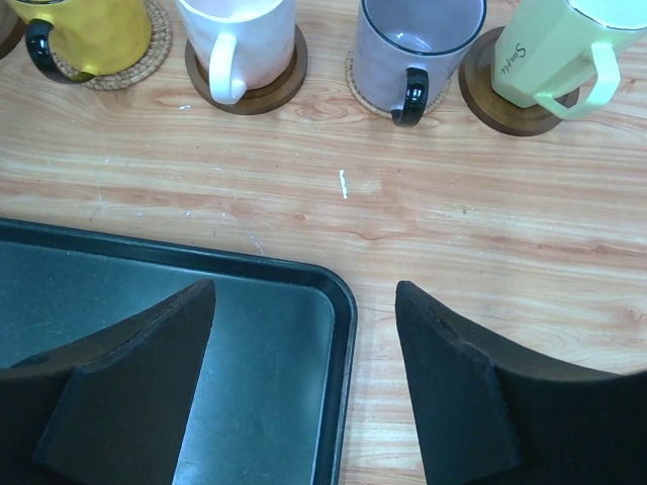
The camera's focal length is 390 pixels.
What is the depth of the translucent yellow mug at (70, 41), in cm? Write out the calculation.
Physical size: about 9.8 cm
Endpoints: (26, 41), (149, 41)
Apparent size = 149 - 26 = 123 px
Depth = focal length * physical size / apparent size = 390 * 9.8 / 123 = 31.1 cm
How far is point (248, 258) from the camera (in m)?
0.297
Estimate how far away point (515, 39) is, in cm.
29.9
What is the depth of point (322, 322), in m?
0.312
